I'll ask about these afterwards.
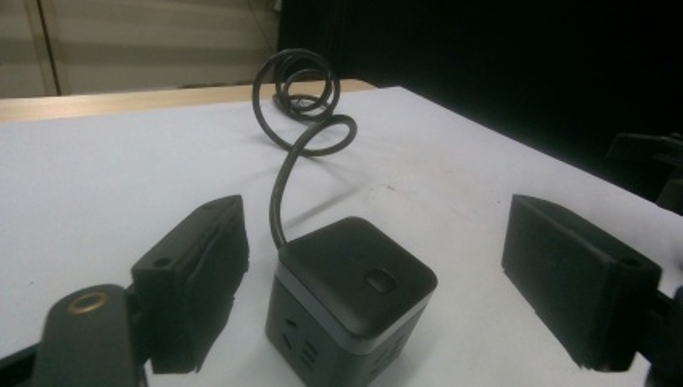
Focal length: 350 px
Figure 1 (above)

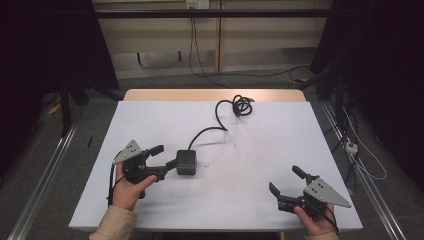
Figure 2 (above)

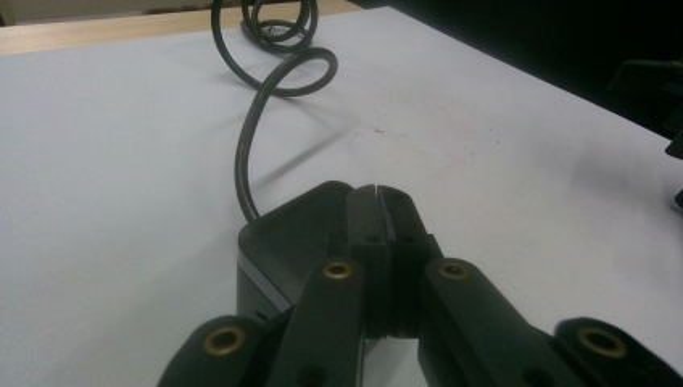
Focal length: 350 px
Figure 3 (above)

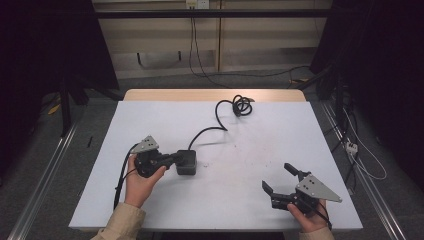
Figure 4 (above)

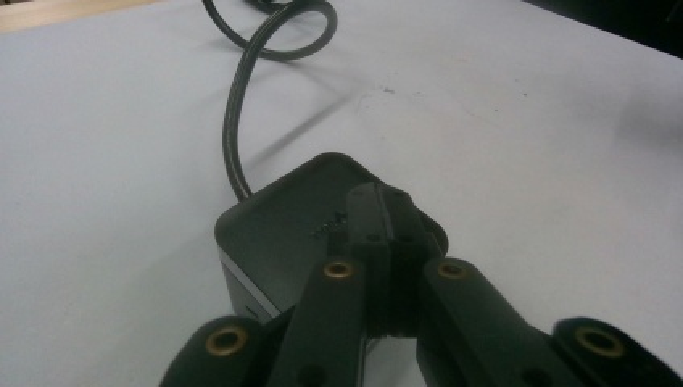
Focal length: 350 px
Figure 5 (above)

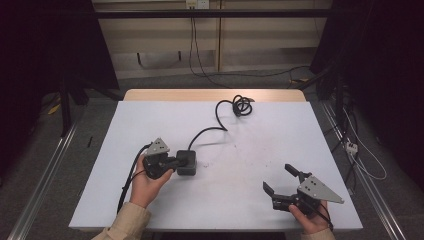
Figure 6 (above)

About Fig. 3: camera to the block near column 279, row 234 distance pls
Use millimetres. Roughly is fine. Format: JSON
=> {"answer_mm": 131}
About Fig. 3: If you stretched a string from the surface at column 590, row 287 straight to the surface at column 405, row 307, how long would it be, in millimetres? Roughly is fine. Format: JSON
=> {"answer_mm": 216}
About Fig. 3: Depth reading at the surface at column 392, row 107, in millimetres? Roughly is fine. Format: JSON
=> {"answer_mm": 342}
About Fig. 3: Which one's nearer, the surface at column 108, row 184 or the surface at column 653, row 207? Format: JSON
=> {"answer": "surface at column 108, row 184"}
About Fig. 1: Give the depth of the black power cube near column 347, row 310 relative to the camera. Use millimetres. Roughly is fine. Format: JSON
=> {"answer_mm": 138}
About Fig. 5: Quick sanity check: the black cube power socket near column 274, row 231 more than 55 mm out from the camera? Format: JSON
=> {"answer": true}
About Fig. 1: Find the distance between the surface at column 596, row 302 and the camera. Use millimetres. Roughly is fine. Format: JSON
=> {"answer_mm": 70}
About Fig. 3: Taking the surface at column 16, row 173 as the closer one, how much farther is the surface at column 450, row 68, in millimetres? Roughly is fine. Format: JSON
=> {"answer_mm": 257}
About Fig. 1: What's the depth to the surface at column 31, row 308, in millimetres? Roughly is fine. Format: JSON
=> {"answer_mm": 168}
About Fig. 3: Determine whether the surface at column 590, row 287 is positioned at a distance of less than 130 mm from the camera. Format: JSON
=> {"answer": false}
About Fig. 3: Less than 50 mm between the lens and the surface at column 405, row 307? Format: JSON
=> {"answer": false}
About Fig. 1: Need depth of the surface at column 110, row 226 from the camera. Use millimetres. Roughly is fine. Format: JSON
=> {"answer_mm": 221}
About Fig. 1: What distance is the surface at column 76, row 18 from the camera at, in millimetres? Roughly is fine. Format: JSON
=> {"answer_mm": 1116}
